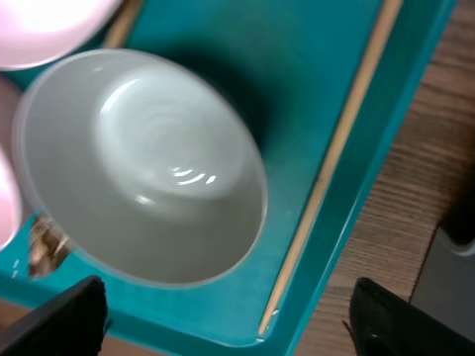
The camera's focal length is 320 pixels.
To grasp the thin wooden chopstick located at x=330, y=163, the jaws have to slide right.
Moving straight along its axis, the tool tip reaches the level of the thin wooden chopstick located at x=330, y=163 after 8.2 centimeters.
